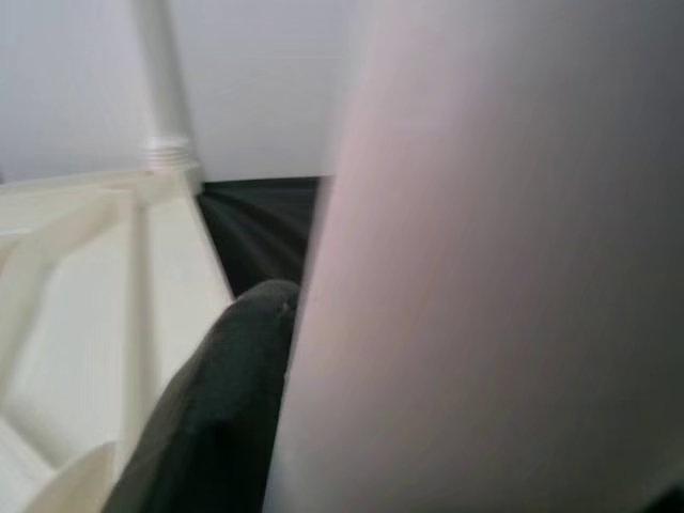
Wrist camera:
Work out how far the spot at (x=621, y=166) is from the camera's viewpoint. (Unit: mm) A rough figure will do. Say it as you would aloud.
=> forty-seven millimetres
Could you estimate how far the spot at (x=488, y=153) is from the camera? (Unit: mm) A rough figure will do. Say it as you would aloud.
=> fifty-two millimetres
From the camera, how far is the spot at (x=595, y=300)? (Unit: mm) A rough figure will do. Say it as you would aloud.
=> forty-nine millimetres
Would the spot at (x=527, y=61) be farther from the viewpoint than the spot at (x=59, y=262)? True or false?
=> false
